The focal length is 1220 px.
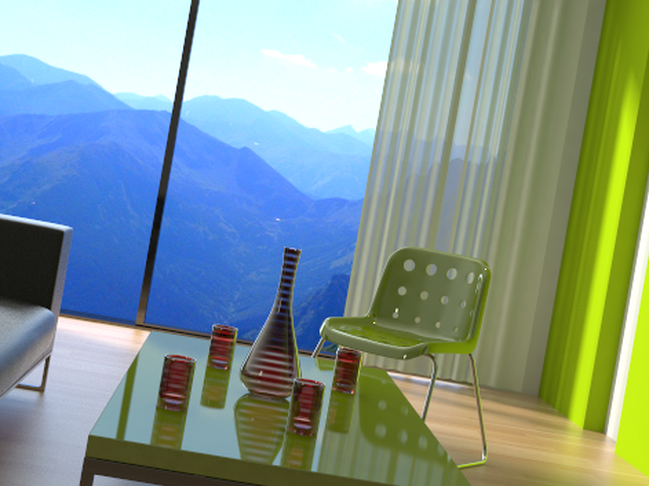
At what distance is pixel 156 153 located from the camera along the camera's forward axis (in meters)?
12.7

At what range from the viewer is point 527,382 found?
6.83 metres

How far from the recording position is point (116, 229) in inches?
501

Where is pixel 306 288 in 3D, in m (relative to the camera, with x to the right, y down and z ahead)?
(-0.19, 0.48, 12.90)

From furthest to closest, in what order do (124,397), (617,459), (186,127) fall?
1. (186,127)
2. (617,459)
3. (124,397)

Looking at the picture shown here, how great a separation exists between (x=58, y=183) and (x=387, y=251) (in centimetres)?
675

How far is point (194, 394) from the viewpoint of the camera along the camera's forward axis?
310 cm

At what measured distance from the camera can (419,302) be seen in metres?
4.82

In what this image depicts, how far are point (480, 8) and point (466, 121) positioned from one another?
0.61m

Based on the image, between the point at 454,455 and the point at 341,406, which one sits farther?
the point at 454,455

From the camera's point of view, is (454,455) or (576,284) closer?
(454,455)

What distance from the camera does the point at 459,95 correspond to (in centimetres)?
658

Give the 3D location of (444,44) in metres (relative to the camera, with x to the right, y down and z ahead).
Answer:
(0.65, -1.07, 6.57)

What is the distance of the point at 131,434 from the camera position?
253 cm

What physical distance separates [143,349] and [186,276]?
9196 millimetres

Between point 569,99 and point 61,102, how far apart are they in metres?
7.17

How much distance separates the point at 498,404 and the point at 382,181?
1.31 m

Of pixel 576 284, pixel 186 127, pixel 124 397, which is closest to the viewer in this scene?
pixel 124 397

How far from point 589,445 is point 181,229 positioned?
7846mm

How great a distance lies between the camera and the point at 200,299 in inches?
507

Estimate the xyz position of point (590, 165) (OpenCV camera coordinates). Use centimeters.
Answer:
(141, -41, 653)

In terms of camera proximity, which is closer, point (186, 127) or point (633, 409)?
point (633, 409)

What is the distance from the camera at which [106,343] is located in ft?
19.6
